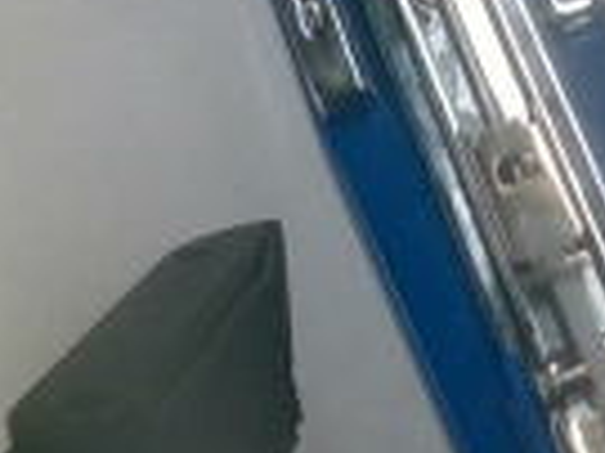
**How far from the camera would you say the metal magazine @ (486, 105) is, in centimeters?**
14.8 centimeters.

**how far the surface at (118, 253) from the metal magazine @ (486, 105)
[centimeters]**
7.7 centimeters.

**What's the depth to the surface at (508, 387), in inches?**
5.8 inches.

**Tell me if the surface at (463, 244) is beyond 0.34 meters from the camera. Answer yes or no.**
No.

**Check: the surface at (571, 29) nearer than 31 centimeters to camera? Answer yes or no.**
Yes.

